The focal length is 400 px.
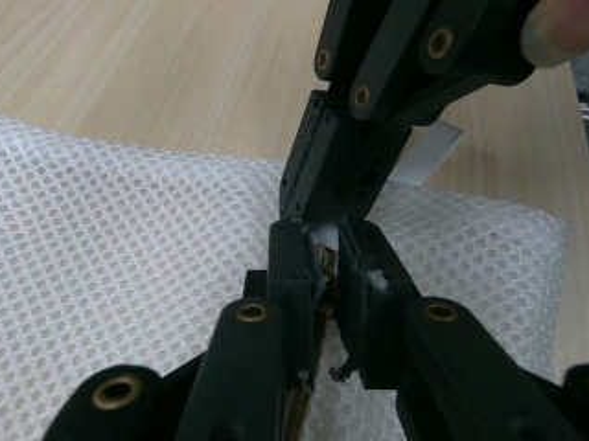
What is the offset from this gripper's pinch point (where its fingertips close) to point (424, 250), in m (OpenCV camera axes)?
(0.029, 0.001, 0.001)

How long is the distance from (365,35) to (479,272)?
0.07 metres

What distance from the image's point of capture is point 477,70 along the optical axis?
0.07m

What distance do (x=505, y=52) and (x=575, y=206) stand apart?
9.8cm

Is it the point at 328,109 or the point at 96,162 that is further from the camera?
the point at 96,162

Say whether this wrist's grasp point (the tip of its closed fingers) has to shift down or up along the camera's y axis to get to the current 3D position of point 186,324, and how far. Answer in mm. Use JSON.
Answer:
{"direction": "down", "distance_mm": 22}

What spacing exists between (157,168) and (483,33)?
10.8 centimetres

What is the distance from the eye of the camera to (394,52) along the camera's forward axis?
3.02 inches

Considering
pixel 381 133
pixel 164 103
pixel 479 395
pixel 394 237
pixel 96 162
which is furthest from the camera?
pixel 164 103

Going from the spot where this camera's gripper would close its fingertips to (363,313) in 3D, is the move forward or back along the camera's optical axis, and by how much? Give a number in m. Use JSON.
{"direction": "back", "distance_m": 0.040}

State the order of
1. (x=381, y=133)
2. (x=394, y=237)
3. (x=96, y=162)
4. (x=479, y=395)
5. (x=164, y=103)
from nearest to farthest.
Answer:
(x=479, y=395) < (x=381, y=133) < (x=394, y=237) < (x=96, y=162) < (x=164, y=103)

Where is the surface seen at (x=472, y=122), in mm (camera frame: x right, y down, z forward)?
(69, -38, 156)

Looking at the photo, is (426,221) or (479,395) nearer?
(479,395)

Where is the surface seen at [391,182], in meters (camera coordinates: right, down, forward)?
(0.031, -0.012, 0.129)

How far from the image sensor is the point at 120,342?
0.361 ft

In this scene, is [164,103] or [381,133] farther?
[164,103]

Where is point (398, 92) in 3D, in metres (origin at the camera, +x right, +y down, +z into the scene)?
(0.021, -0.026, 0.082)

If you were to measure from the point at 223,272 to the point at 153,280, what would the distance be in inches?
0.84

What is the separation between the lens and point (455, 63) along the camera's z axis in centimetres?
6.5

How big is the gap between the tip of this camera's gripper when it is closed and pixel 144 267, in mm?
54

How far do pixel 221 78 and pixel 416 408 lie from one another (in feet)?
0.48

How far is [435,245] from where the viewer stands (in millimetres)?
115

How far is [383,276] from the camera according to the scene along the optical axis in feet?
0.24

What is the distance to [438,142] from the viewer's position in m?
0.13

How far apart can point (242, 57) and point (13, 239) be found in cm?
11.3

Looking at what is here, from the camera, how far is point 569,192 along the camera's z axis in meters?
0.14

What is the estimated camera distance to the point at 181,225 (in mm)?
126
